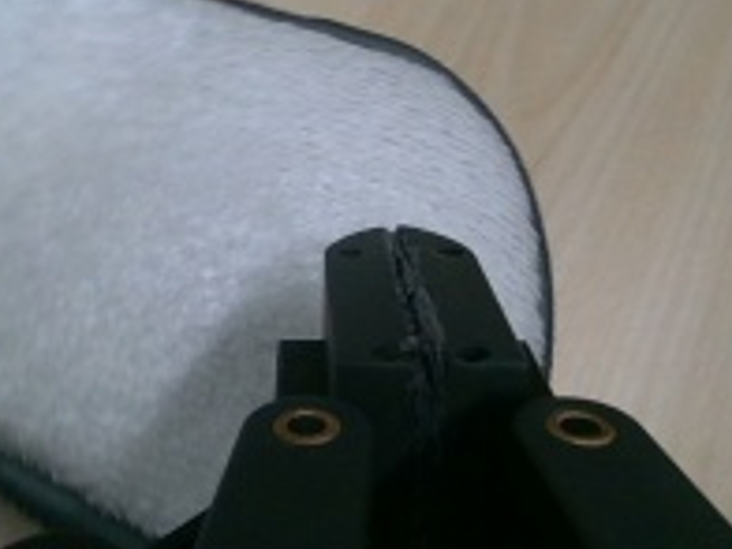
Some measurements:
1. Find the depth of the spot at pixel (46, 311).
Estimated at 11.7 cm.
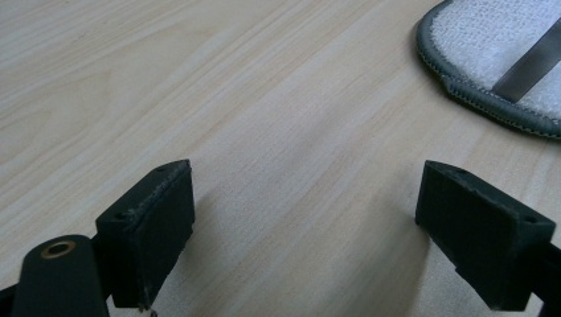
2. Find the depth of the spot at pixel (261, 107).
Estimated at 12.6 cm.
